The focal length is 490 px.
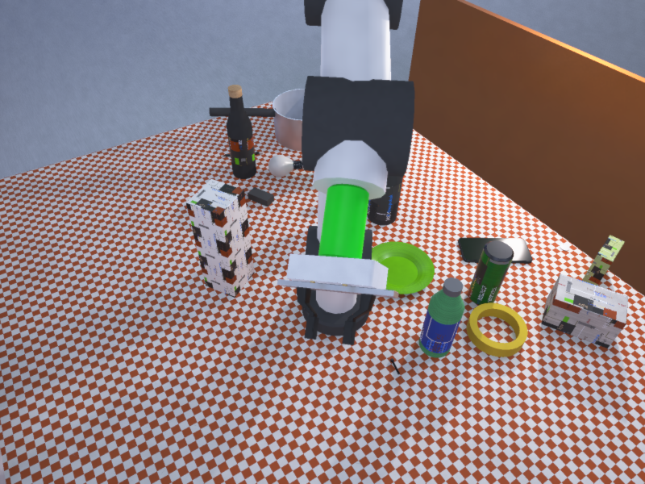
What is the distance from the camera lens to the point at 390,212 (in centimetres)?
108.4

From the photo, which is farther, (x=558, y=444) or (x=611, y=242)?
(x=611, y=242)

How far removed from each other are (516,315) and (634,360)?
213 millimetres

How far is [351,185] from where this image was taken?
0.486 meters

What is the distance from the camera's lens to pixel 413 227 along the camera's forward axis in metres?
1.104

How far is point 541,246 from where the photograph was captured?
3.505ft

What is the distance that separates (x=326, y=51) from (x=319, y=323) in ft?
1.649

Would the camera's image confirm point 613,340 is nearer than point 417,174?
Yes

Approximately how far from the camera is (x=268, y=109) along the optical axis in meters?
1.277

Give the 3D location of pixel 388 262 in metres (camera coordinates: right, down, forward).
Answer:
(0.138, 0.043, 1.021)

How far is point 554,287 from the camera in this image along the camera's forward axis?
0.921m

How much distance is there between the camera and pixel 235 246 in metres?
0.886

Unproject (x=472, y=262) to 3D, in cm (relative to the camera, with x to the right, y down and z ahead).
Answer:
(31.7, 4.4, 102.8)

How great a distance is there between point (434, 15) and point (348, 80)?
125.4cm

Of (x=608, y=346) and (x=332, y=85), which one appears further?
(x=608, y=346)

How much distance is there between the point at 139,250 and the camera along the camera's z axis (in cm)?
104.0

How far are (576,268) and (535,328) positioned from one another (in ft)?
0.676

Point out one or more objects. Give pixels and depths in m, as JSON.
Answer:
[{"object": "box", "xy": [603, 260], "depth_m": 0.933}, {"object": "block", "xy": [260, 197], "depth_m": 1.144}, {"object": "can", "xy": [490, 272], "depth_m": 0.878}]
